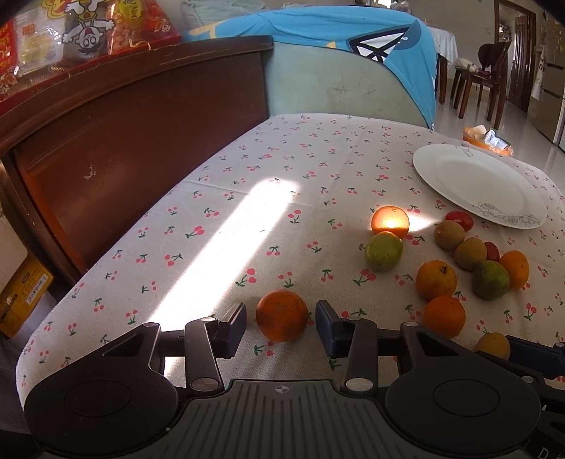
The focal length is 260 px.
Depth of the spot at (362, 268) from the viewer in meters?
0.197
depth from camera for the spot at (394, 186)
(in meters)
0.278
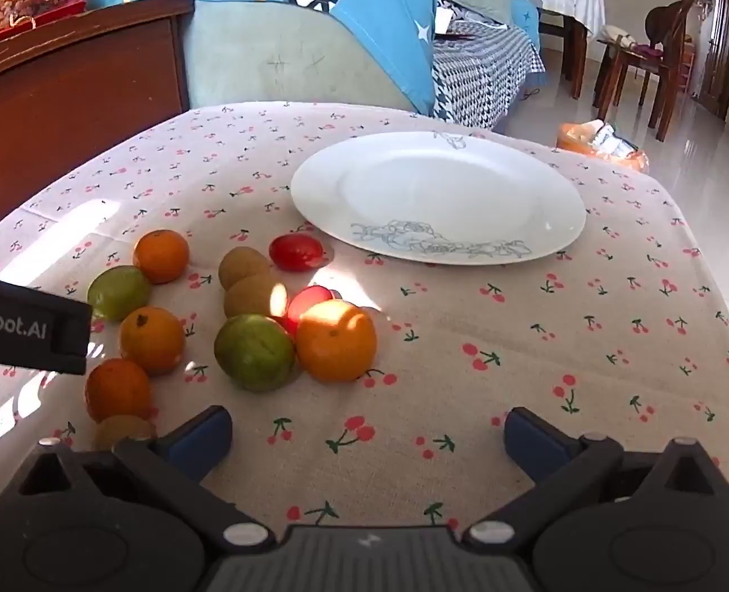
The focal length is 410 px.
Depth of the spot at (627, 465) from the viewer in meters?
0.072
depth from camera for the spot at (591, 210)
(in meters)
0.291
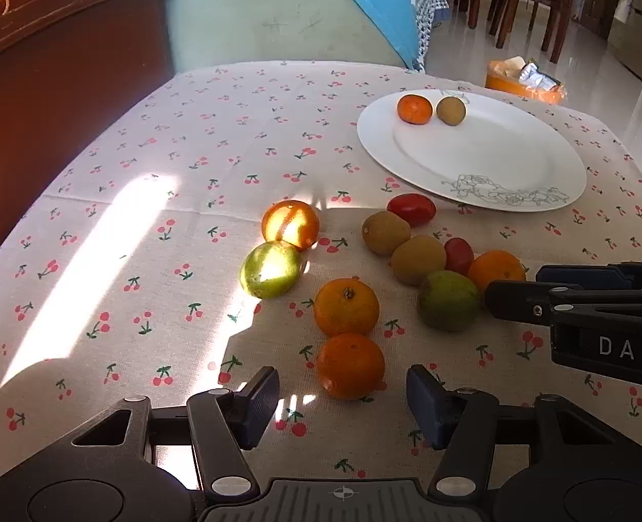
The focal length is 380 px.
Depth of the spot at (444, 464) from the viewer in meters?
0.064
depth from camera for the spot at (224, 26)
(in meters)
0.423
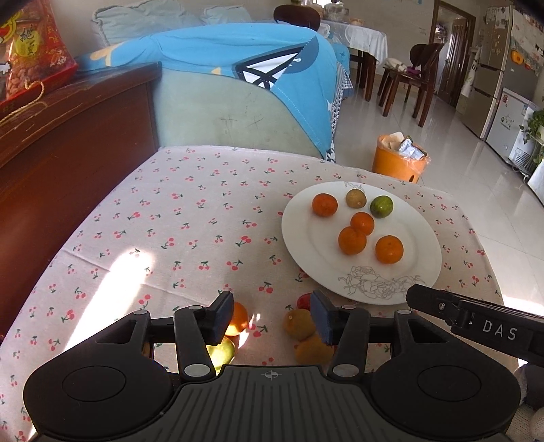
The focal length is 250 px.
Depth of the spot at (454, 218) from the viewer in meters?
0.350
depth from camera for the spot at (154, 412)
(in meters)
0.042
